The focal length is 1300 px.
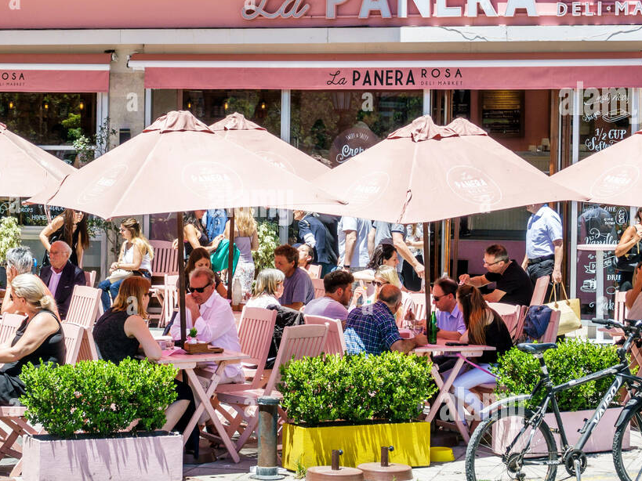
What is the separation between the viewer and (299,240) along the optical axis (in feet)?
58.6

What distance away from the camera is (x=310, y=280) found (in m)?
12.9

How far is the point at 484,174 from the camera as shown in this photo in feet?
33.3

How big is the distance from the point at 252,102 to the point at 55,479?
35.0 feet

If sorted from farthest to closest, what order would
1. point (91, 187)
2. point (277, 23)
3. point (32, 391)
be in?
point (277, 23), point (91, 187), point (32, 391)

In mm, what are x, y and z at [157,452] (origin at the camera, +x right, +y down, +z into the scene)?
(-1067, 1389, 8446)

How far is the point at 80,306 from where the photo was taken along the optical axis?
39.4 ft

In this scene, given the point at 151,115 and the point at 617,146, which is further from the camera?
the point at 151,115

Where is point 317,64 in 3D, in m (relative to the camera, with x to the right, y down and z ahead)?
(-0.05, -2.39, 17.63)

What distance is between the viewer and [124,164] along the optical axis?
9630 millimetres

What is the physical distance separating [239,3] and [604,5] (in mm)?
4824

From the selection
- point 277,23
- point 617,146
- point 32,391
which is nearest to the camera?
point 32,391

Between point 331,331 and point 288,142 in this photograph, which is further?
point 288,142

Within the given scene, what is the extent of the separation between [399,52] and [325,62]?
1.00m

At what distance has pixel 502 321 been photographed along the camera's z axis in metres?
10.3

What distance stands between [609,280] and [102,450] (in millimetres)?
10078

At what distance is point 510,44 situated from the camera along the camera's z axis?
1721 centimetres

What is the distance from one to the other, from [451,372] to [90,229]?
30.6 feet

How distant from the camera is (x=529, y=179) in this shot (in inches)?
407

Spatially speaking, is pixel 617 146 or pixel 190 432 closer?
pixel 190 432

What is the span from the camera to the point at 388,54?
17545mm

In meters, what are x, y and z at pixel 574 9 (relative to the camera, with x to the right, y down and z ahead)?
(3.23, -2.94, 16.73)

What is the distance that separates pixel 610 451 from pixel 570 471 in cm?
198
